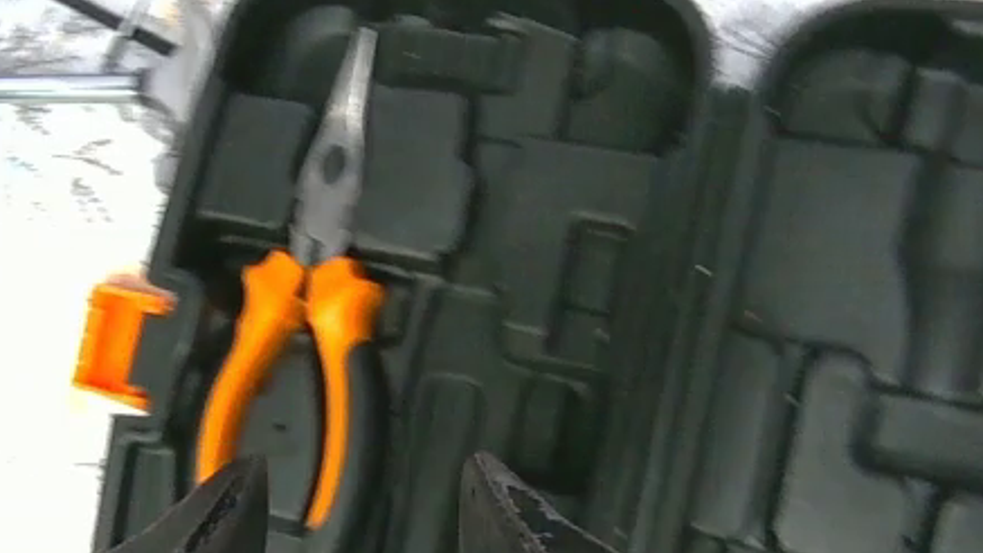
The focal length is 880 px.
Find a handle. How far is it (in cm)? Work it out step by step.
Location: (345, 300)
Opposite edges: (343, 545), (348, 260)
Apparent span = sqrt((348 - 343)^2 + (545 - 260)^2) = 285 px
Physical span ≈ 8.2 cm
Distance from the camera = focal length * physical span / apparent span = 880 * 8.2 / 285 = 25.3 cm
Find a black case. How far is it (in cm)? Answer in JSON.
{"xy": [759, 327], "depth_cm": 21.7}
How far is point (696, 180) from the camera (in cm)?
22.7
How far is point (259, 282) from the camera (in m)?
0.259
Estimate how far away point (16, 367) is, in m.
0.311
